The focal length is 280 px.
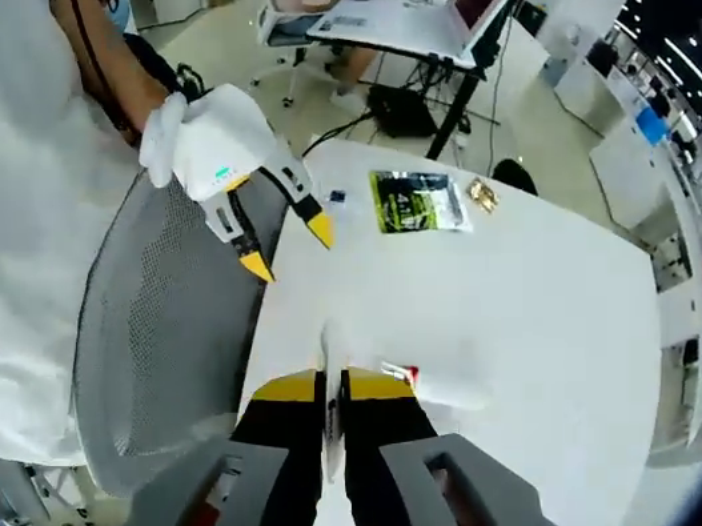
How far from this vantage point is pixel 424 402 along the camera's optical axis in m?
0.33

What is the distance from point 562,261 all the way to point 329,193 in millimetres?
471

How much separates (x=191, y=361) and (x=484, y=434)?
0.40 metres

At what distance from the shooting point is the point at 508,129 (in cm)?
174.4

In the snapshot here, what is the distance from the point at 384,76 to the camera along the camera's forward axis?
152.9 cm

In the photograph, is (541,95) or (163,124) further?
(541,95)

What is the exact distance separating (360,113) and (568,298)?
1444mm

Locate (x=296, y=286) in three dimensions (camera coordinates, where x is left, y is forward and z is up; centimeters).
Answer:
(6.9, 35.3, -3.1)

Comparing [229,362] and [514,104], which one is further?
[514,104]

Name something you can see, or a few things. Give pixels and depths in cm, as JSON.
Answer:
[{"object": "green packet", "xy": [417, 203], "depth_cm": 42.7}]

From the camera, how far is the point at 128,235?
7.77 inches

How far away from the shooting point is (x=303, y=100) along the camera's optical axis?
146.1cm

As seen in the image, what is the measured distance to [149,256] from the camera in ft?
0.74

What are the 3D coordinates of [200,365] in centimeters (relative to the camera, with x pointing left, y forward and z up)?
(17.3, 28.0, -12.3)

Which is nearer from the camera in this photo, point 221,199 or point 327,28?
point 221,199

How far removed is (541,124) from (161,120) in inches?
112.23

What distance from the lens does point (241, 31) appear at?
1.77 m

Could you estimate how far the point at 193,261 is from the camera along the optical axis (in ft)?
0.92
